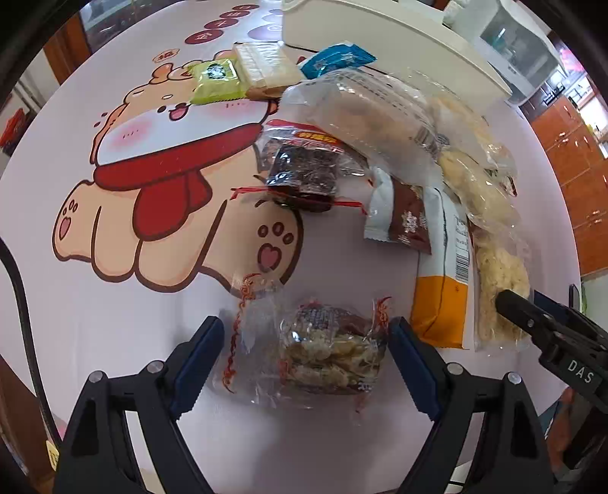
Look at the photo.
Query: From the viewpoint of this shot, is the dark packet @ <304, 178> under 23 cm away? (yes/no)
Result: Yes.
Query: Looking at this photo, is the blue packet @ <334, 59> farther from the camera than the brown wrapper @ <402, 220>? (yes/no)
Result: Yes.
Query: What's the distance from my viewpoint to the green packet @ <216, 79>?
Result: 14.6 cm.
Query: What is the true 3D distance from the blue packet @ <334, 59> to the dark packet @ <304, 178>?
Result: 15.0 cm.
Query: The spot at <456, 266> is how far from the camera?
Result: 13.2 cm.
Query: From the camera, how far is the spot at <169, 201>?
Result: 13.1 cm.
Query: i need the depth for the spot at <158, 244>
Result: 12.3 cm.
